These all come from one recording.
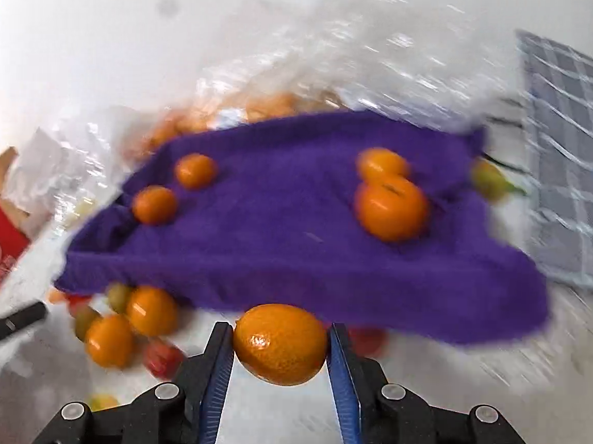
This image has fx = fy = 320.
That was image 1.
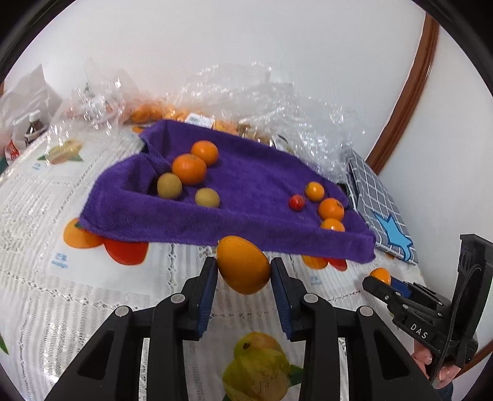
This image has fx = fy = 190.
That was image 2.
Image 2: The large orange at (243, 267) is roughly 0.04 m across.
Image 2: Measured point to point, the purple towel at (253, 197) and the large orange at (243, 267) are 0.15 m apart.
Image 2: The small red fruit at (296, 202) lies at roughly 0.26 m from the camera.
